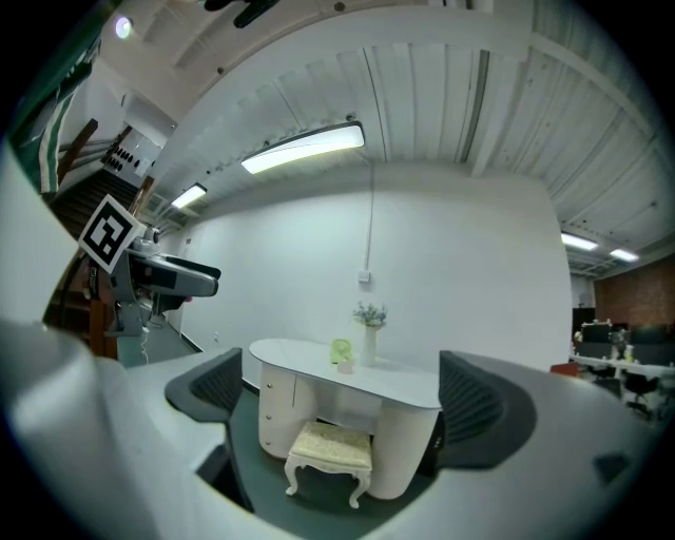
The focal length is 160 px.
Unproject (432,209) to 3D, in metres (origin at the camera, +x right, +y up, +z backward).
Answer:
(0.799, 0.529, -1.209)

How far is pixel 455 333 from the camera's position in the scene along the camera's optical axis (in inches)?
37.45

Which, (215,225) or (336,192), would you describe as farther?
(215,225)

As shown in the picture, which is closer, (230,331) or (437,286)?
(437,286)

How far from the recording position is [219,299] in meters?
1.78

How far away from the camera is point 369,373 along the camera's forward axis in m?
0.74

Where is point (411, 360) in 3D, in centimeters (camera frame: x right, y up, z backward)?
(51.7, -64.5, -100.4)

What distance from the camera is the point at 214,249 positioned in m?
2.07

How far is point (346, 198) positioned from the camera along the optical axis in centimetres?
150.0

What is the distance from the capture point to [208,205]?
256.5cm

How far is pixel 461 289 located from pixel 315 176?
1.87 m

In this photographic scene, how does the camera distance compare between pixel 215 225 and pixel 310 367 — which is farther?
pixel 215 225

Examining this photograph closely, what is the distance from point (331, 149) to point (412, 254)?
1.05 meters

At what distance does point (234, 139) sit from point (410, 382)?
8.341 ft

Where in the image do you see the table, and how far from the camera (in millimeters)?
(401, 383), 641 millimeters

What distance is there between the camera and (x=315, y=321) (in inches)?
51.31

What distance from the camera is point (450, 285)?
1.04 m

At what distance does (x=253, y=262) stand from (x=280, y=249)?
39.2cm

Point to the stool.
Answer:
(329, 450)
